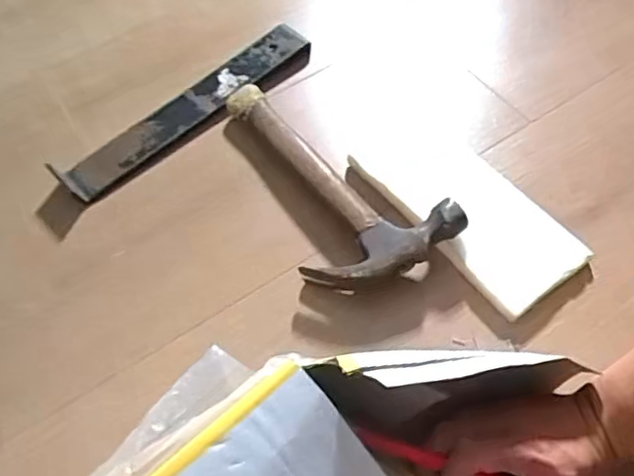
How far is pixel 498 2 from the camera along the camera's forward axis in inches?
32.30

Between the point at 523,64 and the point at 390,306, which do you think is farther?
the point at 523,64

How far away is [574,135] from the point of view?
0.66 metres

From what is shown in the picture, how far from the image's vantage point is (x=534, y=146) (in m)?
0.65

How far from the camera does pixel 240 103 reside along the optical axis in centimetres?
66.9

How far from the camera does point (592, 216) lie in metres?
0.59

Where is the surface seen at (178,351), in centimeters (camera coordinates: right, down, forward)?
(-12.3, 10.1, 54.6)

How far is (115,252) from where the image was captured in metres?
0.60

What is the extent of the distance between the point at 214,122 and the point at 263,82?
7.2cm

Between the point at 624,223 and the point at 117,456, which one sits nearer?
the point at 117,456

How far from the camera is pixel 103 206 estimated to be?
24.91 inches

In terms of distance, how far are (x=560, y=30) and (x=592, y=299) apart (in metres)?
0.36

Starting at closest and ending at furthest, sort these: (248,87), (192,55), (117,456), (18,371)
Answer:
(117,456)
(18,371)
(248,87)
(192,55)

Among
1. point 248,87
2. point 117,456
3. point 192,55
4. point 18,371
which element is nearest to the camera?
point 117,456

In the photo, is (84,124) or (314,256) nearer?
(314,256)

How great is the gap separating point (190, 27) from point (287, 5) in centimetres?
15.1

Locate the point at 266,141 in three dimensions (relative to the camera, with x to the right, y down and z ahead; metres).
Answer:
(-0.052, -0.101, 0.640)

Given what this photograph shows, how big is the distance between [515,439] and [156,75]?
1.901 feet

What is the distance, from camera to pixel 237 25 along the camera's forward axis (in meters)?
0.83

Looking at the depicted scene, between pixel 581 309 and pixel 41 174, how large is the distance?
1.803ft

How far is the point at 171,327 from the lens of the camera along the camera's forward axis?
22.04 inches

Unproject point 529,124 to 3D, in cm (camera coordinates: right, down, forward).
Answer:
(22.9, -12.2, 66.3)

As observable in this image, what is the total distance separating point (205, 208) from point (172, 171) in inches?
2.28
